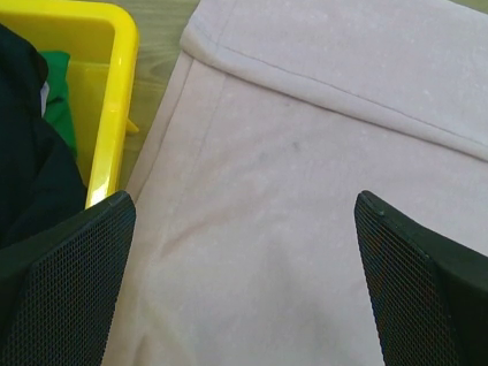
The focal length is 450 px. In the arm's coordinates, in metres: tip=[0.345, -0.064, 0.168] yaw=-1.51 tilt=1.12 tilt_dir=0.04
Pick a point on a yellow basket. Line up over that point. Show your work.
Yellow basket: pixel (94, 31)
Where the gripper would land: (242, 230)
Error right in the image ≈ -0.089 m
Error up in the image ≈ 0.115 m
Image right, in the arm's axes = (cos(yaw), sin(yaw)) = (cos(-1.51), sin(-1.51)) = (0.061, -0.998)
Image up, in the arm's axes = (-sin(yaw), cos(yaw)) = (0.998, 0.061)
Move = error right × image right + error up × image up = -0.089 × (0.061, -0.998) + 0.115 × (0.998, 0.061) = (0.109, 0.096) m
Goal = tip + move = (0.345, -0.064) + (0.109, 0.096) = (0.454, 0.032) m
Length of the move = √(0.109² + 0.096²) = 0.145 m
Lined up before moving (within 0.02 m)? 0.145 ≥ 0.02, so no
